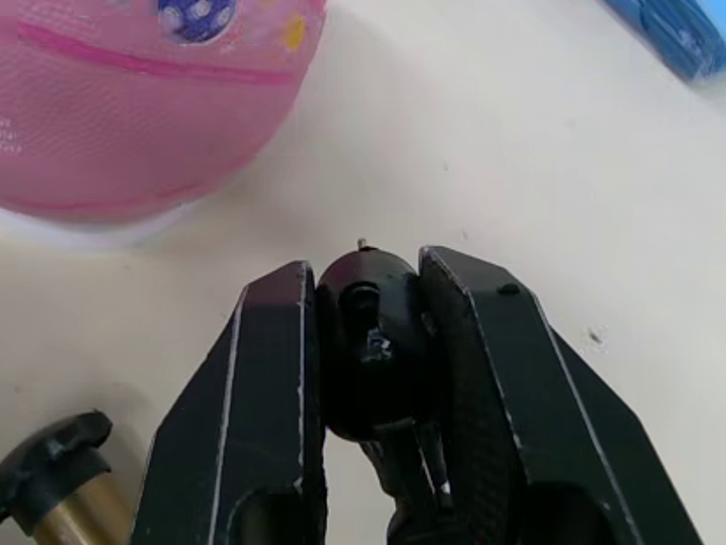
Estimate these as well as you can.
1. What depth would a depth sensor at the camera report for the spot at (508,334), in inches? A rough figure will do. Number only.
3
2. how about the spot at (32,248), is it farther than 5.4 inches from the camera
yes
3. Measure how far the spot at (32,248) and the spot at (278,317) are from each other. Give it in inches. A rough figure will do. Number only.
9
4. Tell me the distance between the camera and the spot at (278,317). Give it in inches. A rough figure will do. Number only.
3
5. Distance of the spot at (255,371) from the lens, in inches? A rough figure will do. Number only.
3
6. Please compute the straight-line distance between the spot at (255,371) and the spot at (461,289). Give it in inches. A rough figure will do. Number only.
1
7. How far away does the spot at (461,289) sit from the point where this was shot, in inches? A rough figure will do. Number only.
3
